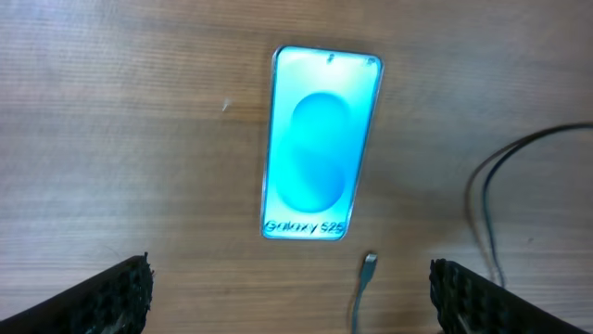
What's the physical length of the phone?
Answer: It comes to about 142 mm.
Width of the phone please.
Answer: 68 mm, roughly.
